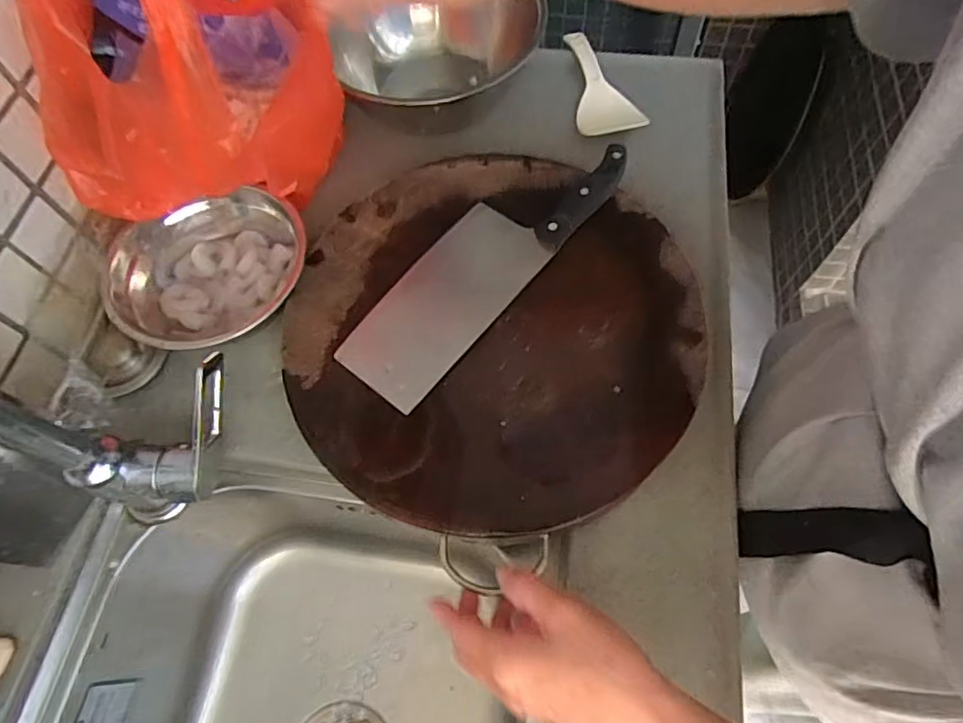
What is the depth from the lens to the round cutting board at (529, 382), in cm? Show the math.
Edge pixels: (638, 201), (348, 492)
Actual span across the line of sight: about 32.9 cm
Apparent span = sqrt((638 - 348)^2 + (492 - 201)^2) = 411 px
Focal length: about 580 px
Distance = focal length * actual span / apparent span = 580 * 32.9 / 411 = 46.4 cm
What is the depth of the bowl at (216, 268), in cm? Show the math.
Edge pixels: (104, 308), (307, 239)
Actual span across the line of sight: about 18.1 cm
Apparent span = sqrt((307 - 104)^2 + (308 - 239)^2) = 214 px
Distance = focal length * actual span / apparent span = 580 * 18.1 / 214 = 49.1 cm
